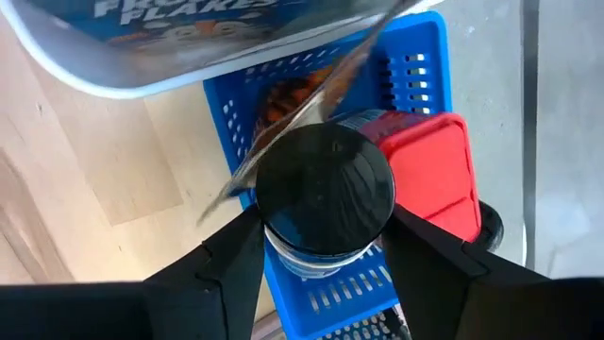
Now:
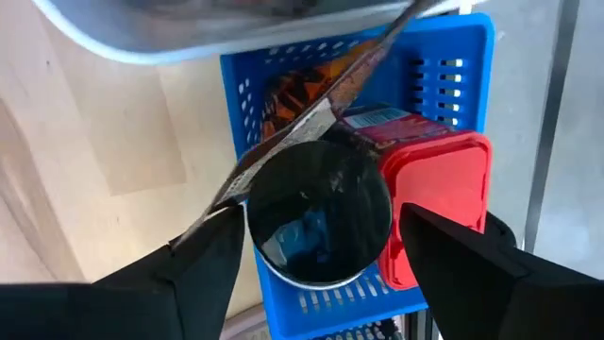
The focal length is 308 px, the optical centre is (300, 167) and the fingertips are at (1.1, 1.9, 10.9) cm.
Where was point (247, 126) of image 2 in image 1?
[236, 142]
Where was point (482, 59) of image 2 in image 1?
[439, 51]
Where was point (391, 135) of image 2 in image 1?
[375, 130]
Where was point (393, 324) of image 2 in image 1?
[397, 317]
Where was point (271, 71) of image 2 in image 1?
[252, 89]
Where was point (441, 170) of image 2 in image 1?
[426, 152]
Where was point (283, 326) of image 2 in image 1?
[296, 327]
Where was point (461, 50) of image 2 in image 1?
[420, 46]
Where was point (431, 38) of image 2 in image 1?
[393, 38]
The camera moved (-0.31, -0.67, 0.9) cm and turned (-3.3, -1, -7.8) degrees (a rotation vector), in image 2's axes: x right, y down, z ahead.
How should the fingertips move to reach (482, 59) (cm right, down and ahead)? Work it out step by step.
Match in image 1: (439, 51)
Lens distortion: small, but the shift is too small to rely on once the turn is undone
Depth by eye ≈ 13.3 cm
Right of the camera = (x - centre x) · depth / focal length = (482 - 300) · 13.3 / 308 = 7.9 cm
Down from the camera = (y - centre y) · depth / focal length = (59 - 167) · 13.3 / 308 = -4.7 cm
Offset = (right, down, depth) - fingertips = (7.9, -4.7, 13.3) - (1.1, 1.9, 10.9) = (6.8, -6.6, 2.4) cm
Between the fingers? no
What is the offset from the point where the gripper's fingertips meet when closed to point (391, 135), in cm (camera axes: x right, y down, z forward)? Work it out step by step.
Match in image 1: (375, 130)
Lens distortion: small
With the camera's turn undone = (375, 130) rotated by (3.3, 1, 7.8) degrees = (387, 123)
Shift in y = 123 - 135 = -12 px
Pixels from centre = 123 - 167 = -44 px
Depth = (focal length · move down - pixels from centre · move ahead) / shift = (308 · (-0.67) - (-44) · 0.9) / (-12) = (-206.36 - (-39.6)) / (-12) = -166.76 / (-12) = 13.9 cm
Right of the camera = (x - centre x) · depth / focal length = (391 - 300) · 13.9 / 308 = 4.1 cm
Down from the camera = (y - centre y) · depth / focal length = (135 - 167) · 13.9 / 308 = -1.4 cm
Offset = (right, down, depth) - fingertips = (4.1, -1.4, 13.9) - (1.1, 1.9, 10.9) = (3.0, -3.3, 3.0) cm
Between the fingers? no
